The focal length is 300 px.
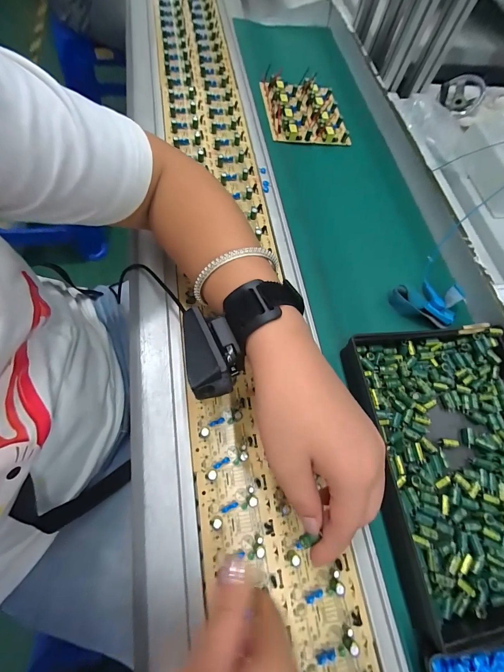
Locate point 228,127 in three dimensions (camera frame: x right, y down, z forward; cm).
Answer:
(-3.6, -31.3, 45.8)

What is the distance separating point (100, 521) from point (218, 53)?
74.7 cm

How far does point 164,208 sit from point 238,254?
7.8cm

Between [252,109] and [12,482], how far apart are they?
56.2cm

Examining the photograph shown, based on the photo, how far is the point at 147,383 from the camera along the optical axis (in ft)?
0.908

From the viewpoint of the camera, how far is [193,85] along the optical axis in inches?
19.46

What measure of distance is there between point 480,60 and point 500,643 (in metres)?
1.330

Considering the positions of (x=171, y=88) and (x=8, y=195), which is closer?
(x=8, y=195)

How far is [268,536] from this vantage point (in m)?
0.251

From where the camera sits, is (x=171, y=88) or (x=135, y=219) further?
(x=171, y=88)

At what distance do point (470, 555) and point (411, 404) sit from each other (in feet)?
0.397

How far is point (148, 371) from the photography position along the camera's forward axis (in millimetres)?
282

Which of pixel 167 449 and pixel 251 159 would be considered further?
pixel 251 159

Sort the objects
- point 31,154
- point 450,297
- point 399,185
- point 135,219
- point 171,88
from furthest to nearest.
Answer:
point 171,88 → point 399,185 → point 450,297 → point 135,219 → point 31,154

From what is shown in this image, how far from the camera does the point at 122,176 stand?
0.228 m

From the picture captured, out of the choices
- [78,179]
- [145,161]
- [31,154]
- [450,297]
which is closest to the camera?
[31,154]

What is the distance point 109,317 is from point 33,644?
0.631 meters

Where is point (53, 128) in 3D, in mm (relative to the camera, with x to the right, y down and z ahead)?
(-124, -129, 190)

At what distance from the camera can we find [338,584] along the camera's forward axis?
235mm

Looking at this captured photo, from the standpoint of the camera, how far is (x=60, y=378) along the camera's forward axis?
316mm

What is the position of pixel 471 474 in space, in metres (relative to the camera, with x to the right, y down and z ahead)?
(0.192, 0.121, 0.266)

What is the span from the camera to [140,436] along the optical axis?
26.0 cm

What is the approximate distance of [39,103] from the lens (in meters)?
0.184
